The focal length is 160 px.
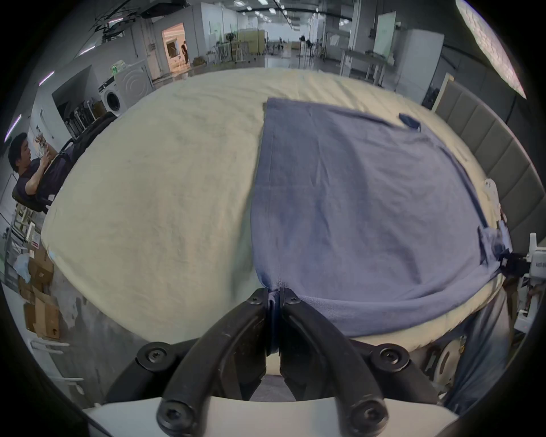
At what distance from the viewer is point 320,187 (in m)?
0.202

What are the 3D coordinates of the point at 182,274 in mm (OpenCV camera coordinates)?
(-99, 60, 153)

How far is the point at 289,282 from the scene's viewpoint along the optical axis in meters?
0.147

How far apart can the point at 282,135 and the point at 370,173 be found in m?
0.158

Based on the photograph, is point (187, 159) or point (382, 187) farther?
point (187, 159)

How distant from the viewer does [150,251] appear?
162 millimetres

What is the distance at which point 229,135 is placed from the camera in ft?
0.855

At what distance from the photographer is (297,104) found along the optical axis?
1.076 feet

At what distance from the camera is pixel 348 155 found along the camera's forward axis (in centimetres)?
23.2

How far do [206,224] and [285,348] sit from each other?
0.151m

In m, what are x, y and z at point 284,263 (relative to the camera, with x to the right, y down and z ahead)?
(0.011, 0.044, 0.157)

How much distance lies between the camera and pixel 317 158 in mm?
227

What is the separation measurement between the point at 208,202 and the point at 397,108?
0.788 metres

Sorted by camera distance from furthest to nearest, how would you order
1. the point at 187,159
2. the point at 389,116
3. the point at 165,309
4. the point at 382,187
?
the point at 389,116 → the point at 187,159 → the point at 382,187 → the point at 165,309

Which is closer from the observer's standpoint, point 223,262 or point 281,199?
point 223,262

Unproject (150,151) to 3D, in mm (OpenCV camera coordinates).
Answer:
(-256, -142, 255)

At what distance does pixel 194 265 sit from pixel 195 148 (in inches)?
7.97

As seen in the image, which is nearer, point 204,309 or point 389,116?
point 204,309

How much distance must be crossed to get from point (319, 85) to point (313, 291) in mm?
654

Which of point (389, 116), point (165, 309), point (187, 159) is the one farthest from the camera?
point (389, 116)

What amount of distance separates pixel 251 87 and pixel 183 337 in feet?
2.045

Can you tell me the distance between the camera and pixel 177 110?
1.150ft

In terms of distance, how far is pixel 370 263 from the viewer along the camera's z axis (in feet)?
0.527
